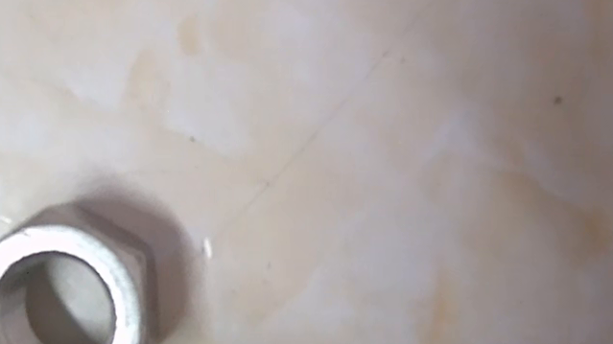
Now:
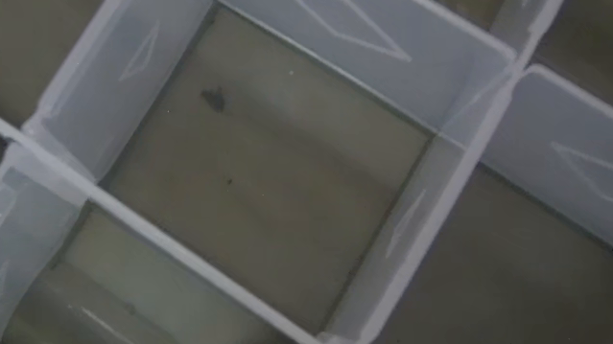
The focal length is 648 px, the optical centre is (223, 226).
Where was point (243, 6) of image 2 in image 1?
out of view
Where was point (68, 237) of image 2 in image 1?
out of view
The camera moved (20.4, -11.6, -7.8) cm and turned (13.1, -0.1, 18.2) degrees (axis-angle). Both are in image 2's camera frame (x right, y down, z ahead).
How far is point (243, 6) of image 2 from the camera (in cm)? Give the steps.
Match in image 1: out of view, so can't triangulate
Estimated depth ≈ 17.7 cm
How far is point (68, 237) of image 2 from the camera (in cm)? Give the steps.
Match in image 1: out of view, so can't triangulate
Estimated depth ≈ 17.7 cm
